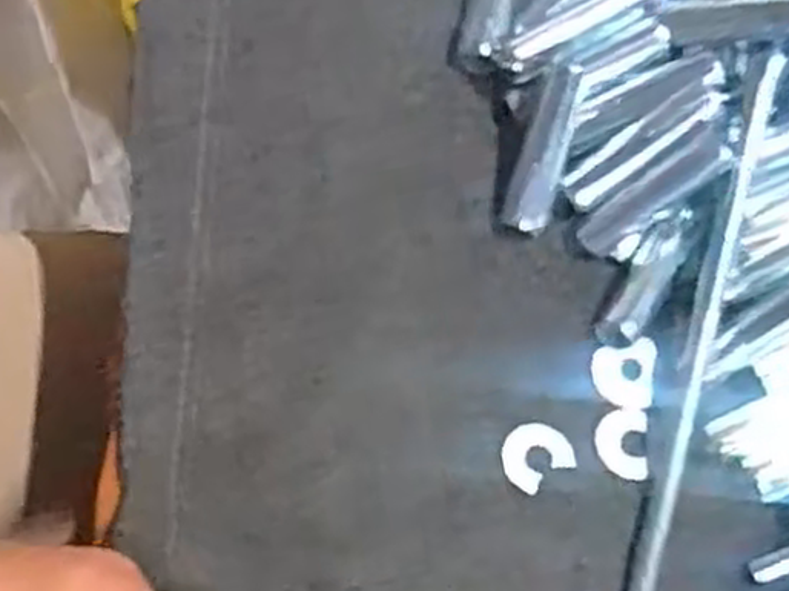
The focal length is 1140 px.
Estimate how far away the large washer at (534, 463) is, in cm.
29.6
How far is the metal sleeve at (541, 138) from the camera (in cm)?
30.1
